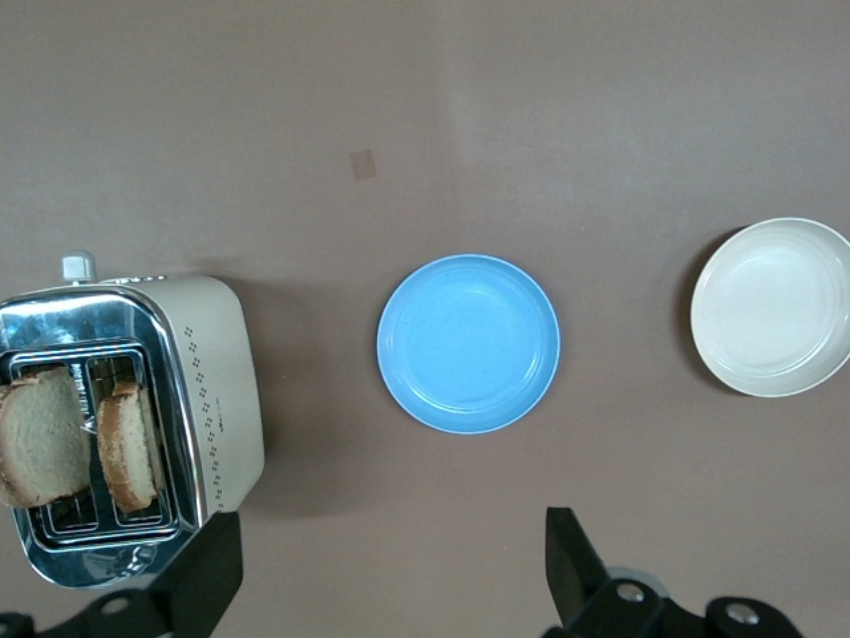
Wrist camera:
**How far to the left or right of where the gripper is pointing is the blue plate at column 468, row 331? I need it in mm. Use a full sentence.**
The left/right displacement of the blue plate at column 468, row 331 relative to the tool tip is 53 millimetres to the right.

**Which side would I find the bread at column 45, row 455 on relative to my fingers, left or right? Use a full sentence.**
In this image, the bread at column 45, row 455 sits on the gripper's left.

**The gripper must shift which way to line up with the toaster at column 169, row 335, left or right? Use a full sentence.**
Relative to the gripper, the toaster at column 169, row 335 is on the left.

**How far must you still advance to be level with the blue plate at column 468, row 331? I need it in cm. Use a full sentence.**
In the pointing direction, the distance still to close between the jaws and the blue plate at column 468, row 331 is 41.5 centimetres.

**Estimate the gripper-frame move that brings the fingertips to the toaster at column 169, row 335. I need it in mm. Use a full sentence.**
Move 193 millimetres to the left, 33 millimetres up and 240 millimetres forward.

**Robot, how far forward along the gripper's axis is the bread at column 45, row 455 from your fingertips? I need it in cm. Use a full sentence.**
In the pointing direction, the distance still to close between the jaws and the bread at column 45, row 455 is 22.5 centimetres.

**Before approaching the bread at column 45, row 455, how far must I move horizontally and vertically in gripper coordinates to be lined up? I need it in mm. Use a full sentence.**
The gripper should go 287 millimetres to the left and 59 millimetres down.

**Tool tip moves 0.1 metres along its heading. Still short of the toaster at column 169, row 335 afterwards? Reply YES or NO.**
YES

